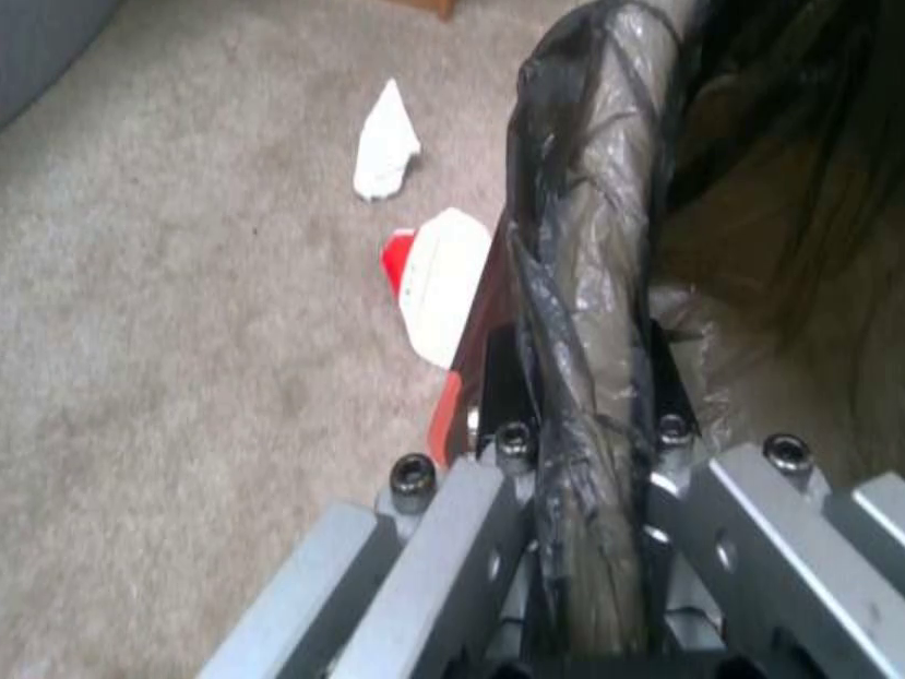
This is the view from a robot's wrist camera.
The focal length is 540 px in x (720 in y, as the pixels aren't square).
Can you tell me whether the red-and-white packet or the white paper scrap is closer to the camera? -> The red-and-white packet
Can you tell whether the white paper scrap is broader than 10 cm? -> No
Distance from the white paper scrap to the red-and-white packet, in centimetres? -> Approximately 18.6 cm
